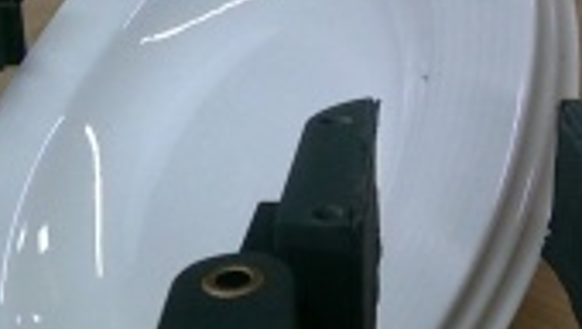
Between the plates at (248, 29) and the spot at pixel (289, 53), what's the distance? The distance is about 2.3cm.
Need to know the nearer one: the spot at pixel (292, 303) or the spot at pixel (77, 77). The spot at pixel (292, 303) is nearer the lens.
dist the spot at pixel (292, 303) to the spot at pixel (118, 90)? My estimate is 21.0cm.
